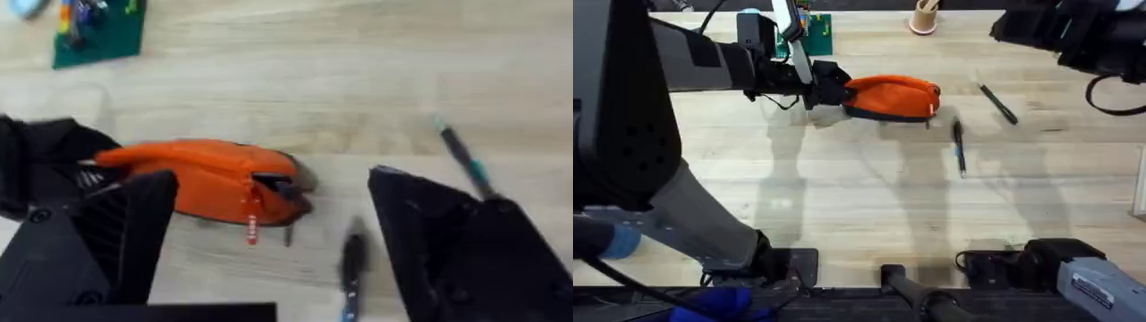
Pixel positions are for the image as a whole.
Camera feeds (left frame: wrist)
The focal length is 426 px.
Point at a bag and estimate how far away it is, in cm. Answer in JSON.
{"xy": [202, 176], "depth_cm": 40.6}
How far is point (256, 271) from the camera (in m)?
0.447
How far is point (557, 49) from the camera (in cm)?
40.1
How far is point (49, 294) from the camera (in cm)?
10.9
